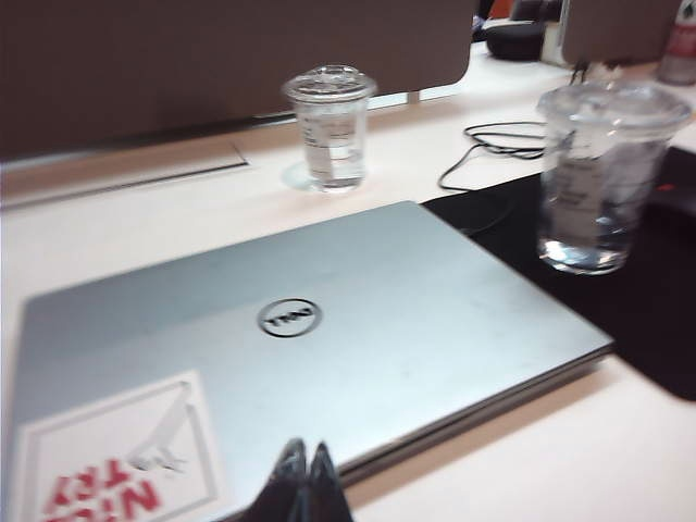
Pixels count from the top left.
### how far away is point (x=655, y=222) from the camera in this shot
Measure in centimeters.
43.8 centimeters

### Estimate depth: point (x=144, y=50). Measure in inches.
24.6 inches

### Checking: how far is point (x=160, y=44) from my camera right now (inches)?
24.7 inches

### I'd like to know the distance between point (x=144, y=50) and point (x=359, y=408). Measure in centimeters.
56.7 centimeters

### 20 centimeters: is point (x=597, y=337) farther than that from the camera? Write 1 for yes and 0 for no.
1

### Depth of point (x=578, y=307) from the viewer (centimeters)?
34.7 centimeters

